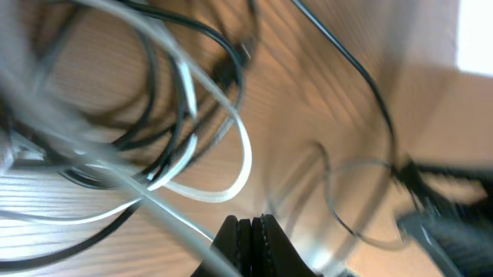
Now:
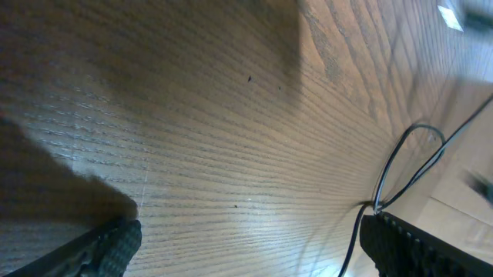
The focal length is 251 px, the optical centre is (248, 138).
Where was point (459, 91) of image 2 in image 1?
[403, 69]
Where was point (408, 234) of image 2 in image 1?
on the gripper
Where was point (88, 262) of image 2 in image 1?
on the gripper
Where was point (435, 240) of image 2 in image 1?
on the gripper
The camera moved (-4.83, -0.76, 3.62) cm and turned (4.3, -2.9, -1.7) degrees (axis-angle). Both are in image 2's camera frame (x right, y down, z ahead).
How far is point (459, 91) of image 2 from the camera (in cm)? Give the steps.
In image 1: (403, 69)
Lens distortion: small
Corrected for the turn = (403, 69) rotated by (-4.3, 2.9, 1.7) degrees = (420, 92)
Parallax in x = 420 - 459 = -39 px
Pixels from centre = 420 - 248 = 172 px
Depth = (focal length * move right - pixels from centre * move ahead) / parallax = (251 * (-4.83) - 172 * 3.62) / (-39) = (-1212.33 - 622.64) / (-39) = -1834.97 / (-39) = 47.1 cm
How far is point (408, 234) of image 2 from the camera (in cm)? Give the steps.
In image 1: it moves with the camera, so can't triangulate
Depth by eye: about 7.5 cm
